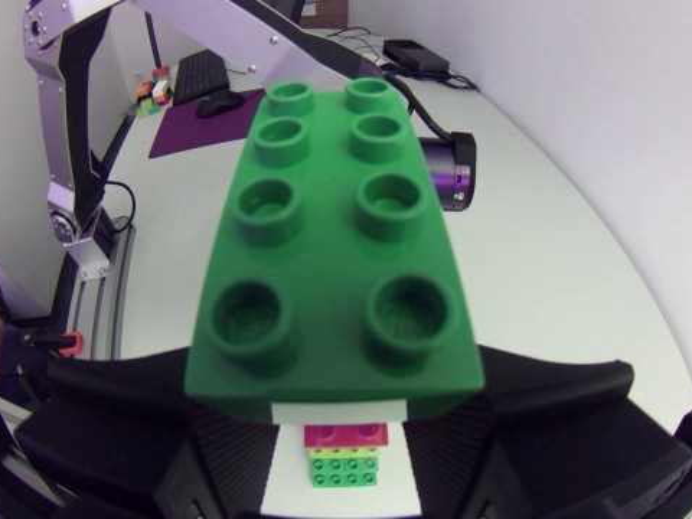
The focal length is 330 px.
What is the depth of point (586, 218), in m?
0.527
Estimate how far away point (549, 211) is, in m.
0.533
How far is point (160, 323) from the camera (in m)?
0.375
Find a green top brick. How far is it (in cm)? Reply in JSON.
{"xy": [332, 325], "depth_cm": 5.0}
